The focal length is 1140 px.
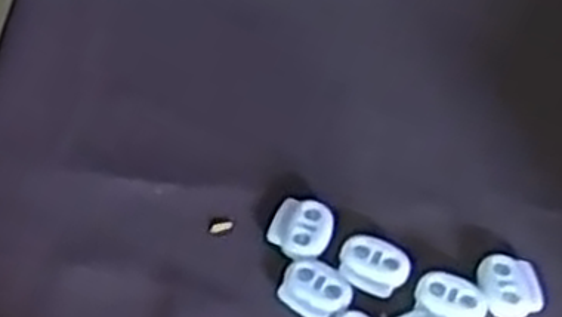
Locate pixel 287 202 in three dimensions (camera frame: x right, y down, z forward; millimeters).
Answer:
(2, 14, 380)

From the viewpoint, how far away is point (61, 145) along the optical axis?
38.5 cm

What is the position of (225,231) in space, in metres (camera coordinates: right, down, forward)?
(-0.018, 0.024, 0.376)

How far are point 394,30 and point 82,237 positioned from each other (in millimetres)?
144

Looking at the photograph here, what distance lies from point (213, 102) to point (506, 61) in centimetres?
10.9

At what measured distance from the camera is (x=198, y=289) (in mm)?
364

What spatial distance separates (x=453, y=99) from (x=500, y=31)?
0.034 metres

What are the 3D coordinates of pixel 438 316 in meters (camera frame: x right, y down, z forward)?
(0.049, 0.049, 0.362)

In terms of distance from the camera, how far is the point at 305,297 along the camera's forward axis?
0.361m

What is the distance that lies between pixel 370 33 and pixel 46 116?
12.5 centimetres

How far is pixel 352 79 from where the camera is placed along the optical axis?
1.377 ft

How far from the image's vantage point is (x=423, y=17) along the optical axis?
43.5 centimetres

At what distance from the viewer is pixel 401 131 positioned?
16.26 inches

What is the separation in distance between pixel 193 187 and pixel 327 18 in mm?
93

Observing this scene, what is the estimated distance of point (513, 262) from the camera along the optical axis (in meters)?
0.375

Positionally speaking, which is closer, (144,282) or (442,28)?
(144,282)

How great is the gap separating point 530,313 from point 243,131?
0.114 m

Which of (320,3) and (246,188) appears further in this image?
(320,3)

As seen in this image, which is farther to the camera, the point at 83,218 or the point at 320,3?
the point at 320,3

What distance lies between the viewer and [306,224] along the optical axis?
375mm

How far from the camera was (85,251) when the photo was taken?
1.206ft
